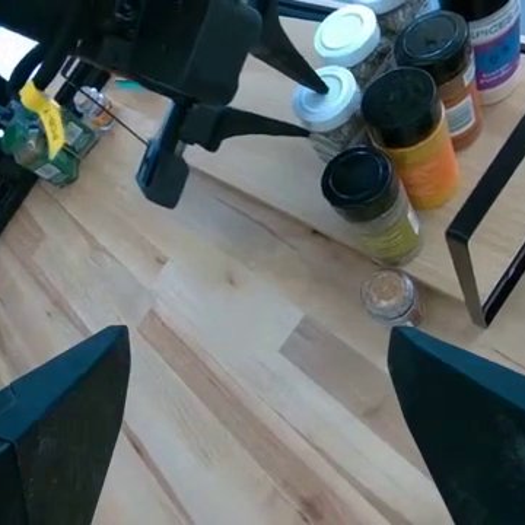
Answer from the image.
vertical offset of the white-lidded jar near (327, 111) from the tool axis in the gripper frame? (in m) Move 0.040m up.
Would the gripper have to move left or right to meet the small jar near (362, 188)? For the small jar near (362, 188), it's right.
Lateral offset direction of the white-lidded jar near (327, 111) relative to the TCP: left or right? Hmm, right.
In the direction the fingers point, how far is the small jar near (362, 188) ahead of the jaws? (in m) I'd say 0.185m.
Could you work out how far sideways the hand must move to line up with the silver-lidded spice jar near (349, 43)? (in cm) It comes to 8.0cm to the right.
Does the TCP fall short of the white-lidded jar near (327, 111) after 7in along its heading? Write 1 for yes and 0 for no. 1
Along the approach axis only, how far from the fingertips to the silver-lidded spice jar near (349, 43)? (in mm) Close to 261mm.
